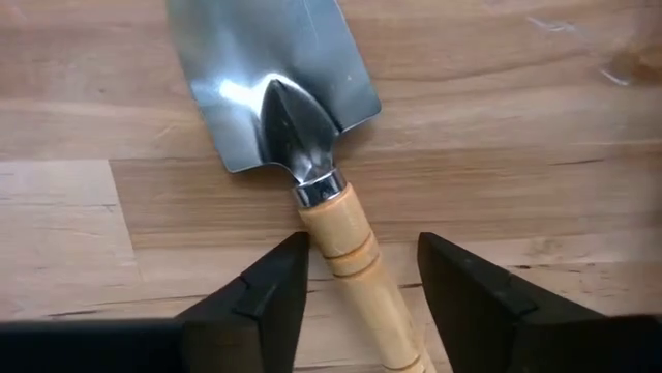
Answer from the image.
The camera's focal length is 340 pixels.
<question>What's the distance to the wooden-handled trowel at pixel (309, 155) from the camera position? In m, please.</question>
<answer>The wooden-handled trowel at pixel (309, 155) sits about 0.094 m away.</answer>
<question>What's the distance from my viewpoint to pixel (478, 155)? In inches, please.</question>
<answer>Around 4.1 in.</answer>
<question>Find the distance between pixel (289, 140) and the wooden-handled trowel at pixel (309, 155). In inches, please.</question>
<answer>It comes to 0.3 in.</answer>
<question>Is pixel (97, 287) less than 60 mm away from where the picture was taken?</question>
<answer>No</answer>
